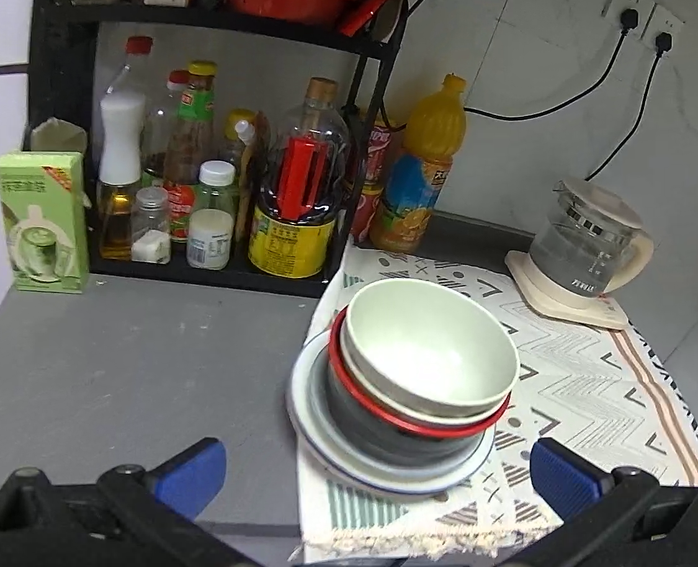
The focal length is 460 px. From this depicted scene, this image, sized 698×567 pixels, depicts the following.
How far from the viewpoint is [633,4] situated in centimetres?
52.8

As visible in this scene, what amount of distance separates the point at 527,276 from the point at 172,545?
0.716m

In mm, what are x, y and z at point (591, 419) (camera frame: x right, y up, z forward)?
(309, -169, 514)

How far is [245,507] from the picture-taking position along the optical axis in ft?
1.115

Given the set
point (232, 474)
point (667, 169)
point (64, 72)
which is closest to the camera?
point (232, 474)

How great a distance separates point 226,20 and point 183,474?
425 millimetres

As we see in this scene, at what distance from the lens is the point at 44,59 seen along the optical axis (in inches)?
16.43

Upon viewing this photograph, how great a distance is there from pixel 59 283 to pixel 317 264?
0.313 metres

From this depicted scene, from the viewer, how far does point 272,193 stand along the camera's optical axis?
50.8cm

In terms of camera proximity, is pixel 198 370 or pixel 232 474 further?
pixel 198 370

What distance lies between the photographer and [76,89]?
1.684ft

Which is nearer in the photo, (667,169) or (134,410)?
(134,410)

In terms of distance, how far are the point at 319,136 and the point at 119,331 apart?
0.295 metres

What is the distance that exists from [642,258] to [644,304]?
40.7 centimetres

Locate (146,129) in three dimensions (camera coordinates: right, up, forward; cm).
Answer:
(-25.2, 19.6, 51.7)

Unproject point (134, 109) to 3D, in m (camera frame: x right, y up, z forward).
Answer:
(-0.226, 0.187, 0.426)

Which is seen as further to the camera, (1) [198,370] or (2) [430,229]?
(2) [430,229]

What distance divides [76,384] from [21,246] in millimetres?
175

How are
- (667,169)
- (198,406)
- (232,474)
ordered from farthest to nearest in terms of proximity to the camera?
(667,169), (198,406), (232,474)

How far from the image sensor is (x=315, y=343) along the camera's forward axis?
44.3 centimetres

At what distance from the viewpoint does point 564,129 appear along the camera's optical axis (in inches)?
26.74

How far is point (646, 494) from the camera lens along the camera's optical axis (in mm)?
73

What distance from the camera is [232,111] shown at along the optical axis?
507 millimetres
